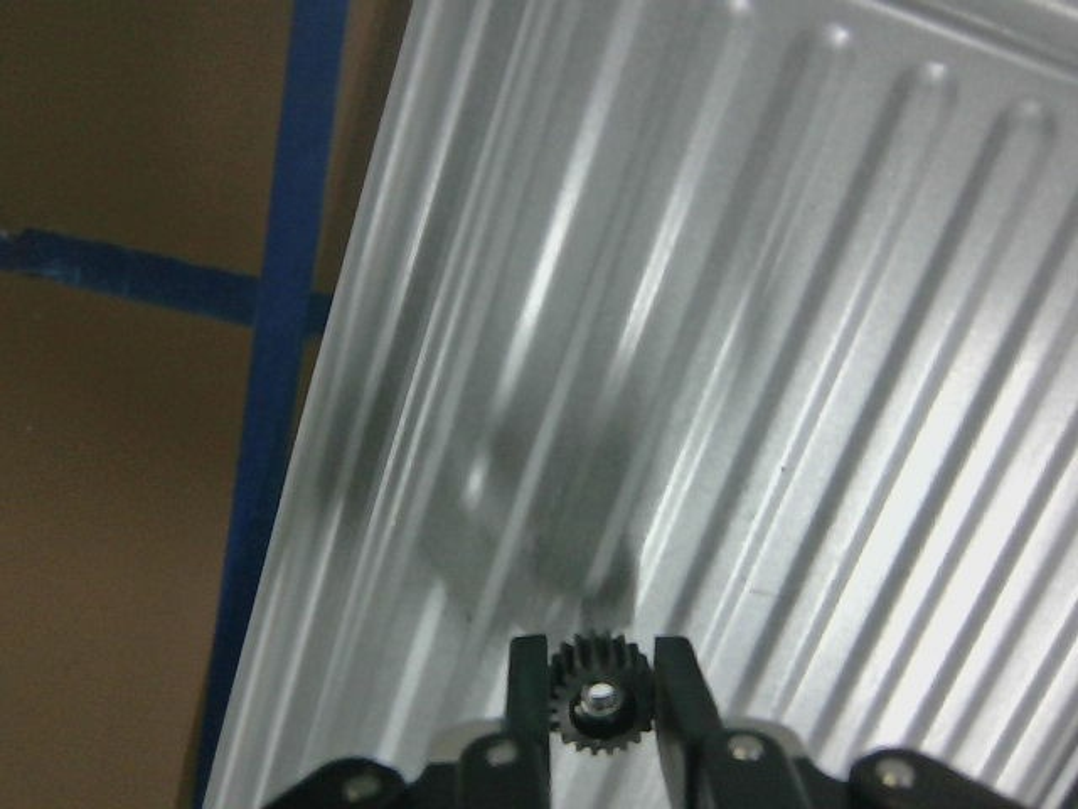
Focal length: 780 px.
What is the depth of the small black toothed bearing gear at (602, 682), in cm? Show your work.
Physical size ≈ 2.1 cm
Opposite edges: (602, 634), (602, 749)
Size in pixels = 749 - 634 = 115 px
Distance from the camera = focal length × physical size / size in pixels = 780 × 2.1 / 115 = 14.2 cm
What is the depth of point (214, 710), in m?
0.177
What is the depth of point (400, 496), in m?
0.163
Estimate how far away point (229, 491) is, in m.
0.164
